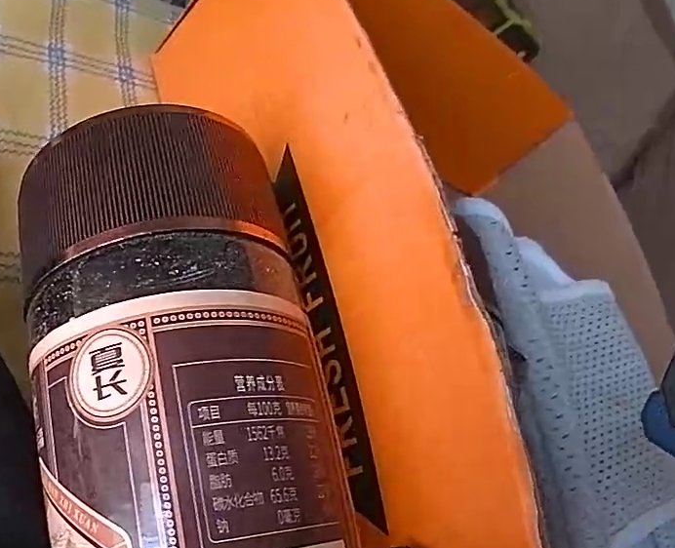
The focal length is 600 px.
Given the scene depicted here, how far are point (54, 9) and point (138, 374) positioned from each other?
179 mm

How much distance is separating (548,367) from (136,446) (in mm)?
144

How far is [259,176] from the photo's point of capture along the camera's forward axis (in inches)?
5.24

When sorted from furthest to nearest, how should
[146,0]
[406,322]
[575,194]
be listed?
[575,194], [146,0], [406,322]

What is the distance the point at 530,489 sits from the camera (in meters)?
0.097

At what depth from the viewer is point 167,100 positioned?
0.217m

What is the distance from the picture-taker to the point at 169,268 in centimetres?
10.5

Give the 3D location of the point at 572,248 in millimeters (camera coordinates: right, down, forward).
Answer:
(143, -21, 348)

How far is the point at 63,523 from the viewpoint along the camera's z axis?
0.089 meters

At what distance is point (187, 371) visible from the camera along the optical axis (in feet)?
0.315

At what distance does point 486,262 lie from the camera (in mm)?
206

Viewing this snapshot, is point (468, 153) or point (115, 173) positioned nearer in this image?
point (115, 173)

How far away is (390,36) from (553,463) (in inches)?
7.25

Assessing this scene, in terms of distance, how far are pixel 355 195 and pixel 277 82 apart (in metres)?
0.050

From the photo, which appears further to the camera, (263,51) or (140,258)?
(263,51)

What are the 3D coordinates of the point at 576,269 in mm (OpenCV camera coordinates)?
(145, -8, 344)

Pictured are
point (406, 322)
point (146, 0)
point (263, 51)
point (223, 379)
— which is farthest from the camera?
point (146, 0)

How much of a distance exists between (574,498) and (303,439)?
0.112 meters

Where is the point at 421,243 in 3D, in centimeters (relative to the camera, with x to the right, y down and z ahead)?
(1.7, -0.6, 12.1)

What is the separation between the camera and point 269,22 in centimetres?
17.2

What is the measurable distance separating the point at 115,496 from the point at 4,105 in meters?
0.140

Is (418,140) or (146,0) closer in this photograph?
(418,140)

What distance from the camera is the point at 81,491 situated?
0.088m
